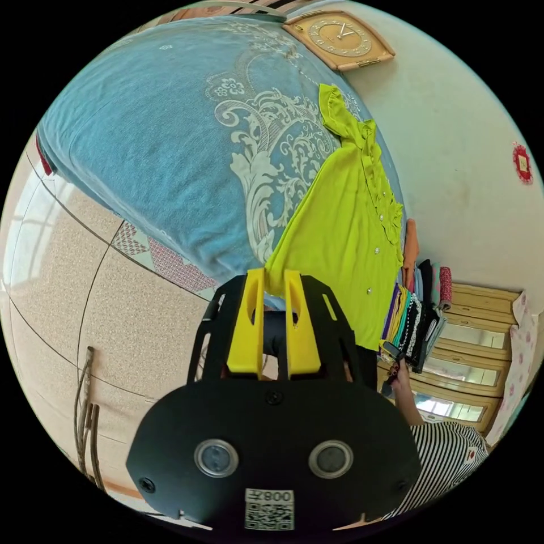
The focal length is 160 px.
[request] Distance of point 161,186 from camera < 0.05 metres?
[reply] nope
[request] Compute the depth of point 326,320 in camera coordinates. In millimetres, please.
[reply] It's roughly 81 millimetres from the lens.
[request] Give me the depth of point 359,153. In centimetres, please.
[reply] About 27.6 centimetres.
